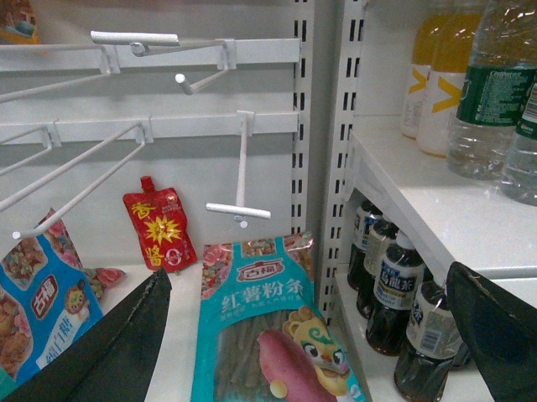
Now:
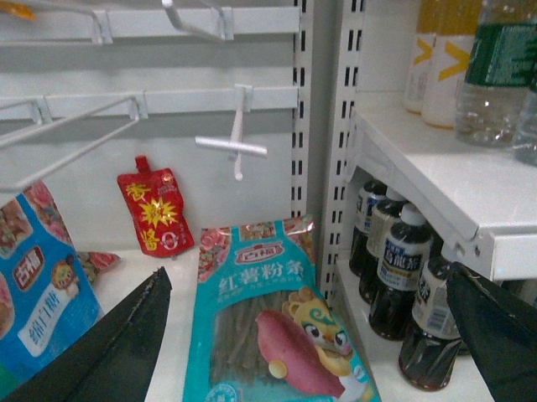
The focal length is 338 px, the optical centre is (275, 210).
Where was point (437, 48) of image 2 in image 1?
[431, 82]
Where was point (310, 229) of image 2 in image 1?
[309, 245]
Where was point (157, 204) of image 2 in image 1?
[161, 222]
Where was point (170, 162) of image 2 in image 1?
[174, 181]
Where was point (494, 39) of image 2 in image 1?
[483, 82]
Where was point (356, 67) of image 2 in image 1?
[354, 92]
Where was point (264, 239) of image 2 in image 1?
[265, 256]
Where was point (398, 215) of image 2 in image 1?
[394, 236]
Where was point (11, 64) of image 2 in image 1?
[22, 92]
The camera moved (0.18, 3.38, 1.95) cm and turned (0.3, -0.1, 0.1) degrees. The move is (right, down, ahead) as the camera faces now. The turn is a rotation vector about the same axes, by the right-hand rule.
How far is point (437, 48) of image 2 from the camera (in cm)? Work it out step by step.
Same point in image 1: (431, 82)
Lens distortion: small
With the camera's turn undone = (431, 82) rotated by (-0.3, 0.1, -0.1) degrees = (431, 84)
Disparity in y = 84 - 48 = 36 px
Pixels from centre = 84 - 210 = -126 px
Depth = (focal length · move down - pixels from centre · move ahead) / disparity = (338 · 3.38 - (-126) · 1.95) / 36 = (1142.44 - (-245.7)) / 36 = 1388.14 / 36 = 38.6 cm
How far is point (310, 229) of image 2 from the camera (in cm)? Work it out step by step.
Same point in image 1: (309, 245)
Lens distortion: small
With the camera's turn undone = (309, 245) rotated by (-0.3, 0.1, -0.1) degrees = (310, 247)
Disparity in y = 247 - 229 = 18 px
Pixels from centre = 247 - 210 = 37 px
Depth = (focal length · move down - pixels from centre · move ahead) / disparity = (338 · 3.38 - 37 · 1.95) / 18 = (1142.44 - 72.15) / 18 = 1070.29 / 18 = 59.5 cm
